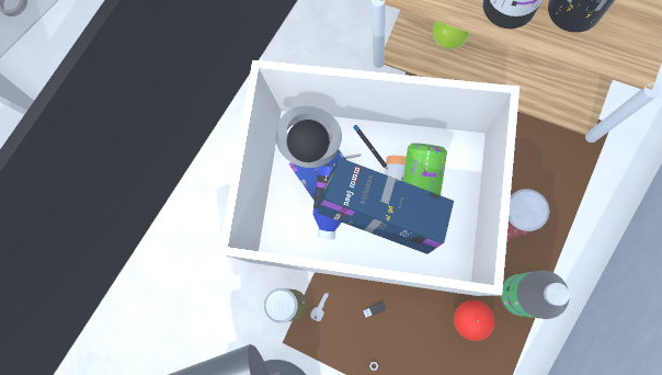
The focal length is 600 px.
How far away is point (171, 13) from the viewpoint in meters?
0.98

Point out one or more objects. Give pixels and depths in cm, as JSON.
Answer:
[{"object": "ball", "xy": [308, 140], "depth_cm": 89.3}, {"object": "bottle", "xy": [535, 295], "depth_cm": 85.6}]

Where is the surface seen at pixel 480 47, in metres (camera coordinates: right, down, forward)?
(0.277, -0.259, 1.110)

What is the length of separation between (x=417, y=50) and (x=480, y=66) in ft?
0.39

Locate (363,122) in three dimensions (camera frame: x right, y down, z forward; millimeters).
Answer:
(59, -121, 1107)

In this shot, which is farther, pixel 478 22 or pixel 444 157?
pixel 444 157

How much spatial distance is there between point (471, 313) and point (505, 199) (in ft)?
0.75

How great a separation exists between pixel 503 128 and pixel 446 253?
26.1 centimetres

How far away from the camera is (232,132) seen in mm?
1128

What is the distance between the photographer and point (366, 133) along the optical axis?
3.619 feet

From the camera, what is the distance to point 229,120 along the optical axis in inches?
44.60

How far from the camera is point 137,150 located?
1120 mm

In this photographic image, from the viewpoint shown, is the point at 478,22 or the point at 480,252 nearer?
the point at 478,22

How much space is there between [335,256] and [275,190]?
0.16 m

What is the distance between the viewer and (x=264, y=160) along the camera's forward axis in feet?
3.40

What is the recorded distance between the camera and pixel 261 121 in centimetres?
97.4

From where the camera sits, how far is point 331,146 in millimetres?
971
